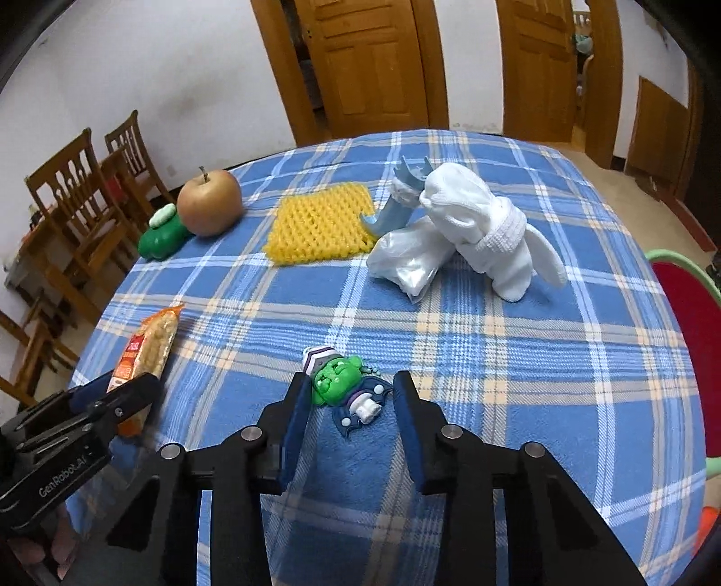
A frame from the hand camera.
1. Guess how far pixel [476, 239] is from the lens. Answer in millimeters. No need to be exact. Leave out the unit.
117
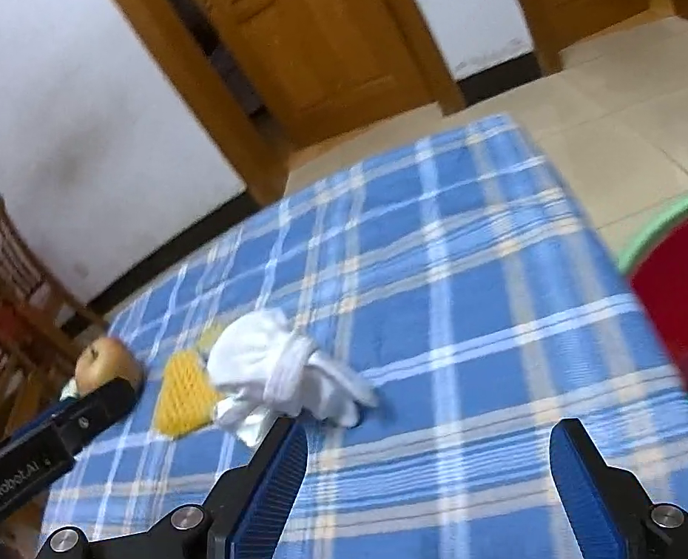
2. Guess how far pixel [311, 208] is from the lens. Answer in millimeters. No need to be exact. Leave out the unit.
432
